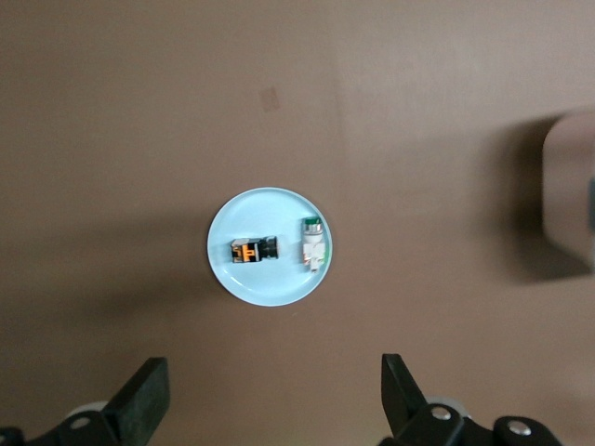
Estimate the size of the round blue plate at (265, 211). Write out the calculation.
Actual size ≈ 18.6 cm
Opposite edges: (207, 247), (331, 247)
Apparent size = 331 − 207 = 124 px
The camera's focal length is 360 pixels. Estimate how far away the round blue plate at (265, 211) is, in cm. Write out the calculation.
Distance = focal length × actual size ÷ apparent size = 360 × 18.6 ÷ 124 = 54.0 cm
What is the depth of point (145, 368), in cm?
13.7
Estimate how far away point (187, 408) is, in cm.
61.7
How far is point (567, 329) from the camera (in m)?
0.59
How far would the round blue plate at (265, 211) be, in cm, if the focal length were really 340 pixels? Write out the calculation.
Distance = focal length × actual size ÷ apparent size = 340 × 18.6 ÷ 124 = 51.0 cm
